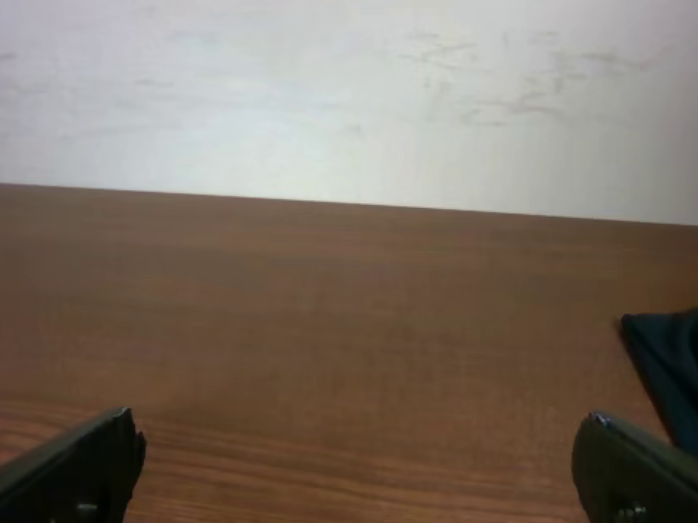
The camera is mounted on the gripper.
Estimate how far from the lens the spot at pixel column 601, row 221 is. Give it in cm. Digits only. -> 59.0
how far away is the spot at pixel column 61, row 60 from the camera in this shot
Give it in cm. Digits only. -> 59.0
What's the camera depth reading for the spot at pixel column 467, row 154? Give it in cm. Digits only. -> 58.2
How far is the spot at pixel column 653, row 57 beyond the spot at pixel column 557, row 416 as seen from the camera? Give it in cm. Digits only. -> 18.5
